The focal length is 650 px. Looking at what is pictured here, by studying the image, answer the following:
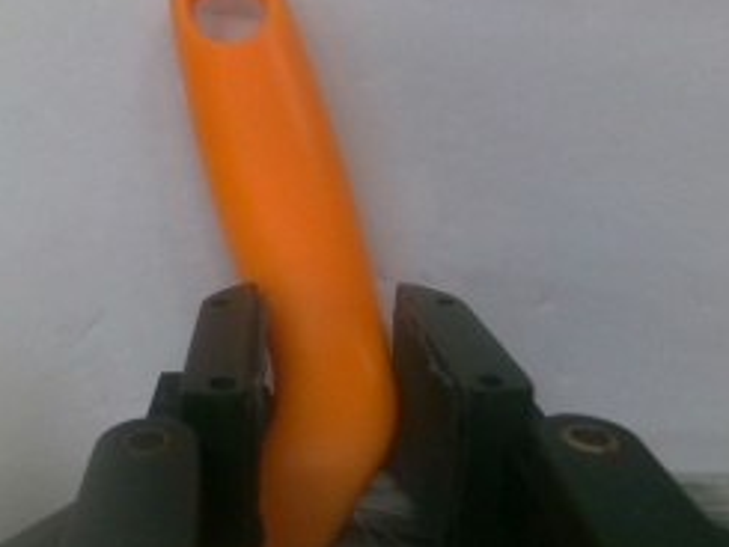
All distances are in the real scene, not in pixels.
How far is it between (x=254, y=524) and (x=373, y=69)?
9.7 cm

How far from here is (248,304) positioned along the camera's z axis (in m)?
0.09

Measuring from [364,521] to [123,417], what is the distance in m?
0.05

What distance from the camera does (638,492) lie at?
63mm

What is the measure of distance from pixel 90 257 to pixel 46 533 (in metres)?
0.07

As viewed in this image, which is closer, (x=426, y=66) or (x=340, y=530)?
(x=340, y=530)

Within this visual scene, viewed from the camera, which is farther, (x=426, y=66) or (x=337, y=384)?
(x=426, y=66)

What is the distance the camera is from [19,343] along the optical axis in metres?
0.11

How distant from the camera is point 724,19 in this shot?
0.14m

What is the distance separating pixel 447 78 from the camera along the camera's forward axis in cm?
13.8

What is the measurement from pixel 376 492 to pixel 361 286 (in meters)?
0.03

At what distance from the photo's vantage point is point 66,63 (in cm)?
13.6

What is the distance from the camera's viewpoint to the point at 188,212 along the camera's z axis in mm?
125

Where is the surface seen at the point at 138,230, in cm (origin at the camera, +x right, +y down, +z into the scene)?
(-4.5, -0.9, 12.3)

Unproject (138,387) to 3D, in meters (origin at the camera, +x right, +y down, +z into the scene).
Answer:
(-0.041, 0.021, 0.112)

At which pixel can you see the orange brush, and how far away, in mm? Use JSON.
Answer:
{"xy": [296, 274], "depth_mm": 92}

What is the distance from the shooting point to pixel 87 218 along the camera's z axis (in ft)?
0.41

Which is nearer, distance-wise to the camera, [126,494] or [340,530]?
[126,494]
